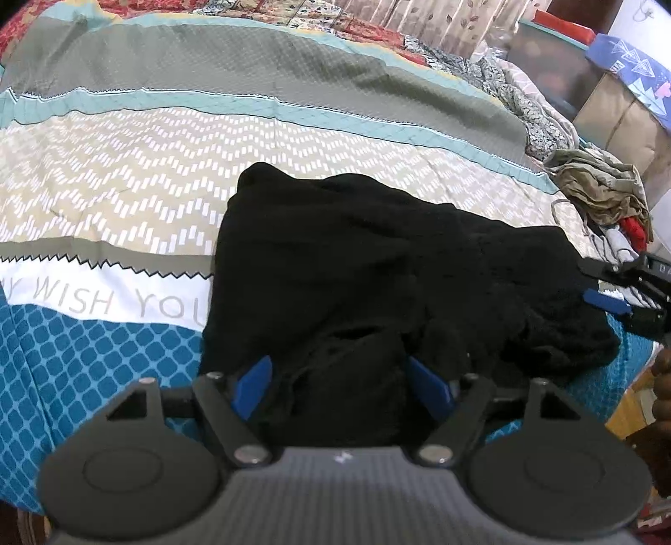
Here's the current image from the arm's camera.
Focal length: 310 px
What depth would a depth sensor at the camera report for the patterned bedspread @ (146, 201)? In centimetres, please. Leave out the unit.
20.7
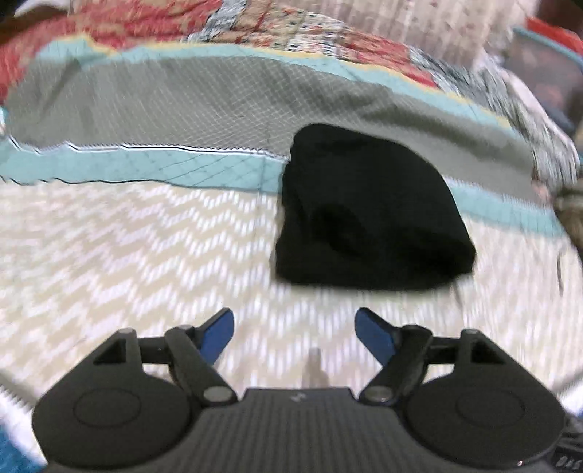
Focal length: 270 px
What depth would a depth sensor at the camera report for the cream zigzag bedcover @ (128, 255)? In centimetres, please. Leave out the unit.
22.0
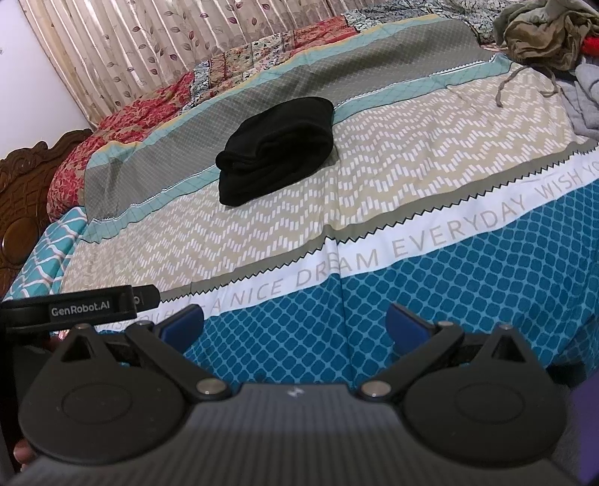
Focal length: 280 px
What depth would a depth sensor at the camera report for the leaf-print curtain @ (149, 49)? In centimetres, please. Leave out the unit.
106.9
